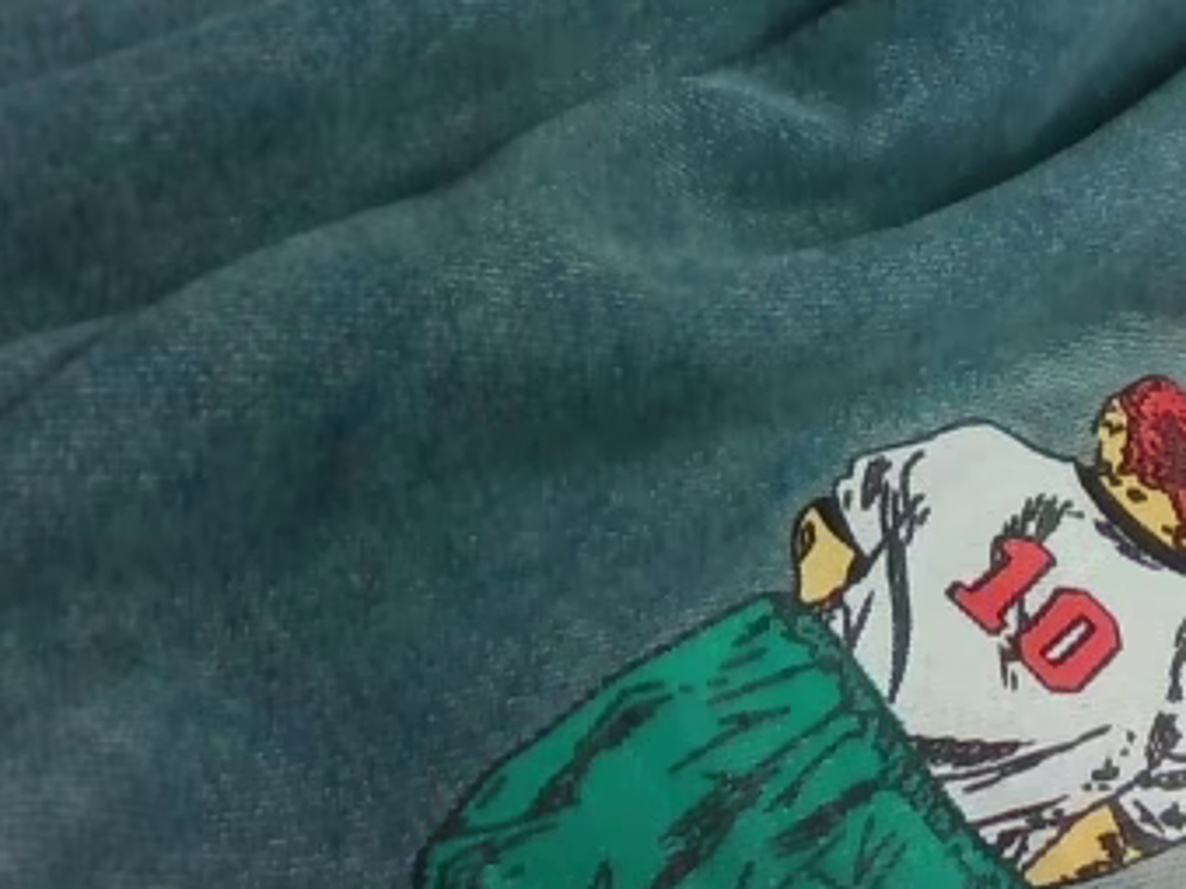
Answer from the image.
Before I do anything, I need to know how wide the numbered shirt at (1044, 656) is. I'd estimate 0.056 m.
